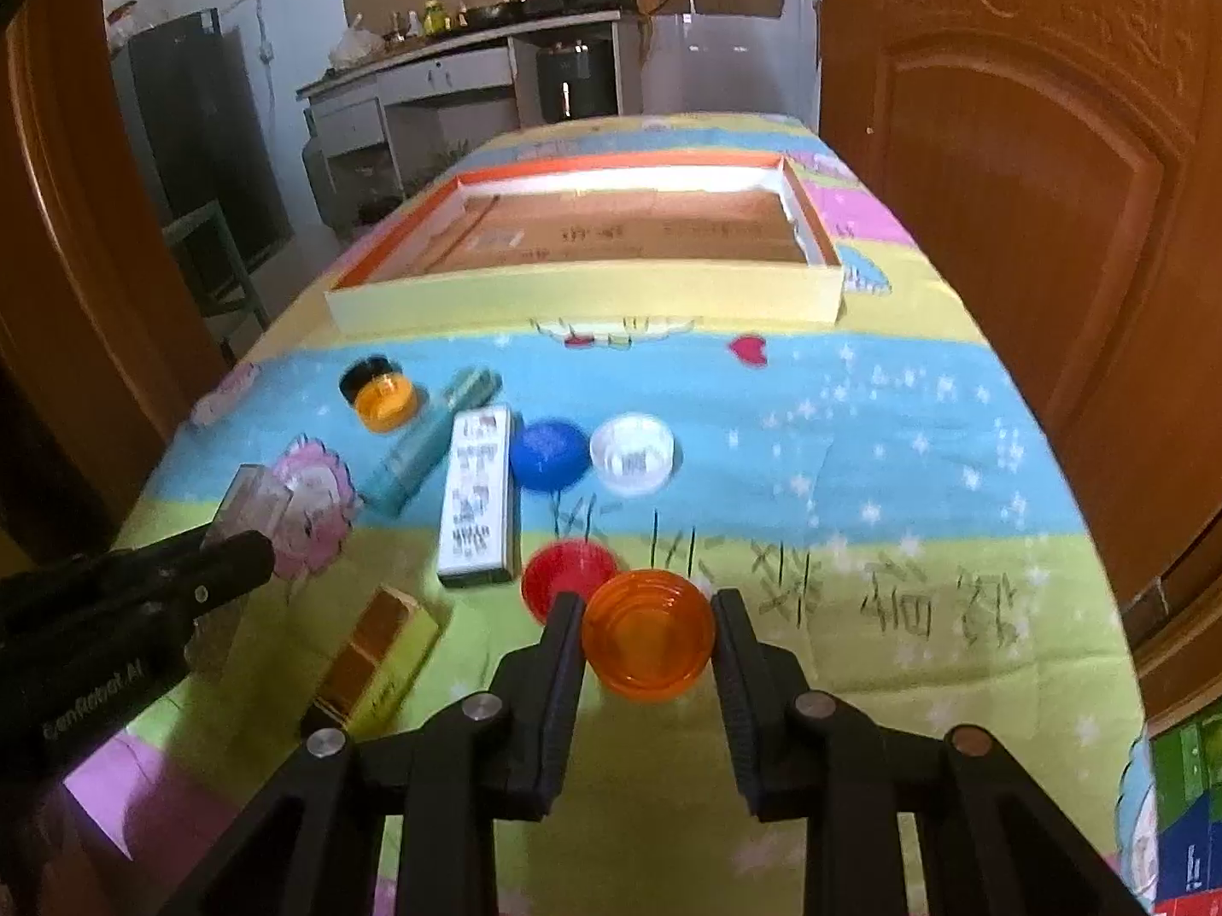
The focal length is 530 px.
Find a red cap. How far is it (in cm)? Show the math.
Location: (563, 571)
Endpoints: (522, 596), (607, 549)
Span in the image = √((607 − 522)² + (596 − 549)²) = 97 px
Actual span ≈ 3.1 cm
Distance from the camera = focal length × actual span ÷ span in the image = 530 × 3.1 ÷ 97 = 16.9 cm
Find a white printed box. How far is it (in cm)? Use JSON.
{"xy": [479, 507], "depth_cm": 17.8}
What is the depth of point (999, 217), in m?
0.454
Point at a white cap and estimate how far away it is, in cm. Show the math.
Location: (633, 453)
Endpoints: (592, 463), (677, 446)
Span in the image = √((677 − 592)² + (463 − 446)²) = 87 px
Actual span ≈ 3.2 cm
Distance from the camera = focal length × actual span ÷ span in the image = 530 × 3.2 ÷ 87 = 19.5 cm
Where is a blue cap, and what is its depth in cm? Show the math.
Location: (550, 453)
Endpoints: (510, 457), (590, 457)
Span in the image = 590 − 510 = 80 px
Actual span ≈ 3.0 cm
Distance from the camera = focal length × actual span ÷ span in the image = 530 × 3.0 ÷ 80 = 19.9 cm
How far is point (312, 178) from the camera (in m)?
1.654
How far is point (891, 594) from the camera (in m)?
0.157
